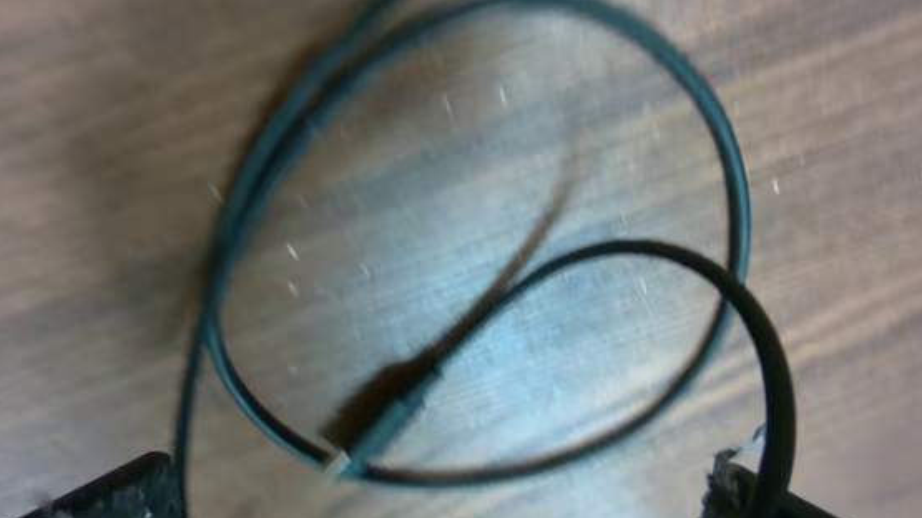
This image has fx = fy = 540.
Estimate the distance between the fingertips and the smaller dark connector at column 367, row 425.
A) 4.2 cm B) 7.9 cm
B) 7.9 cm
